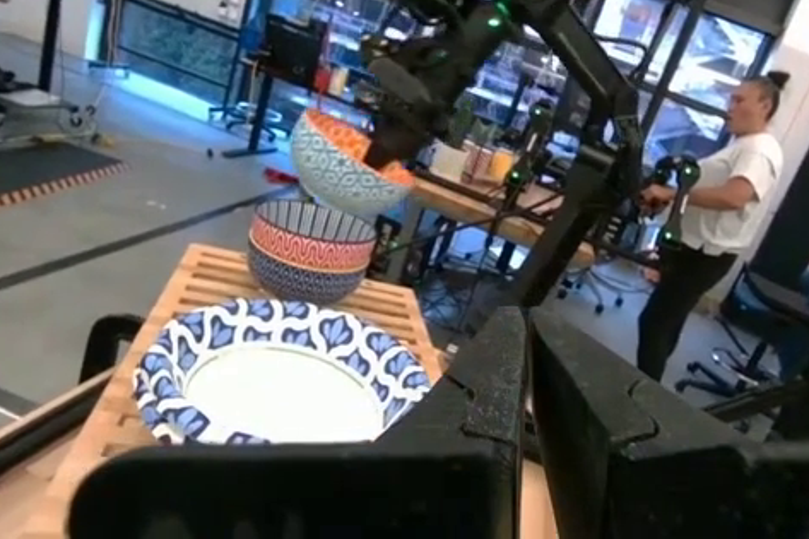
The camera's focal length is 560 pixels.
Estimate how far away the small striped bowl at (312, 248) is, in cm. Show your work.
Actual size ≈ 11.5 cm
Edges: (248, 235), (364, 271)
Size in the image = sqrt((364 - 248)^2 + (271 - 235)^2) = 121 px
Depth = focal length * actual size / size in the image = 560 * 11.5 / 121 = 53.2 cm
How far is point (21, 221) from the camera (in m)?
2.73
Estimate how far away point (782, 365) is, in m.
3.58
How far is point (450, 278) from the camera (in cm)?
346.7
